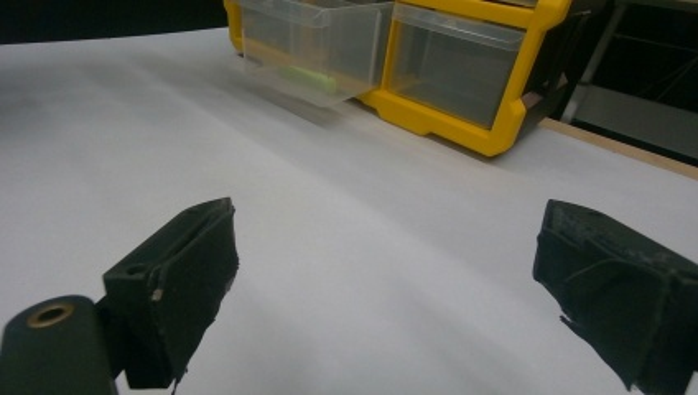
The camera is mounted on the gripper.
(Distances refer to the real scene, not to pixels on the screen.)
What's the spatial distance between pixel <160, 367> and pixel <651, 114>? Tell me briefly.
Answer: The distance is about 285.8 cm.
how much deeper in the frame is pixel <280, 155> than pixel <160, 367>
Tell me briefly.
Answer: Just about 22.0 cm.
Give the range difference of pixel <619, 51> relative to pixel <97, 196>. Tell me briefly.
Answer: Close to 186.5 cm.
